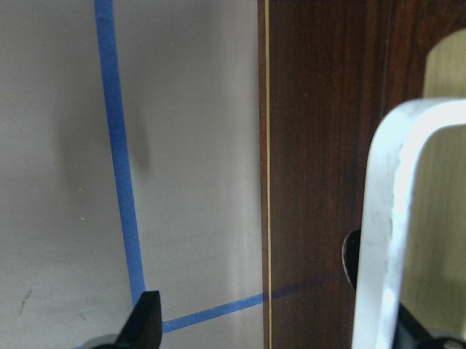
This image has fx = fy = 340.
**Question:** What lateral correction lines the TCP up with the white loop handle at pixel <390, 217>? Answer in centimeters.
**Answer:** Right: 4.1 cm

